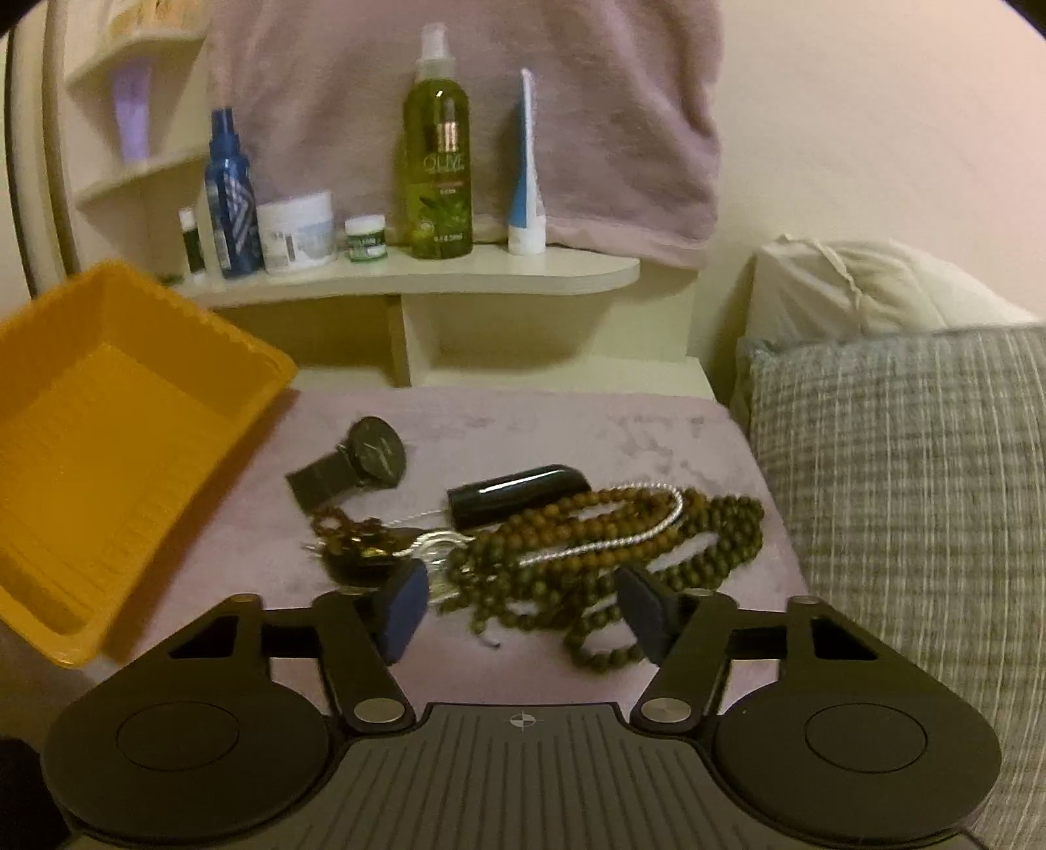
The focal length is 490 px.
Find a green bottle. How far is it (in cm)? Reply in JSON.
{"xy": [438, 164], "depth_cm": 28.9}
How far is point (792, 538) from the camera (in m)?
0.237
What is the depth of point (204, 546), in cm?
23.7
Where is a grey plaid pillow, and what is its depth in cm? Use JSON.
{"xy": [916, 471], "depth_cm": 18.0}
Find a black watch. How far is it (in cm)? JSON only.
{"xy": [376, 452], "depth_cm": 27.5}
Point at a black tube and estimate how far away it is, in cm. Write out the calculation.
Pixel: (517, 491)
Edges: (449, 514), (580, 471)
Apparent size = sqrt((580 - 449)**2 + (514 - 471)**2) = 138 px
Real size ~ 7.3 cm
Distance from the camera = focal length * real size / apparent size = 490 * 7.3 / 138 = 25.9 cm
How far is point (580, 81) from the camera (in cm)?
27.5
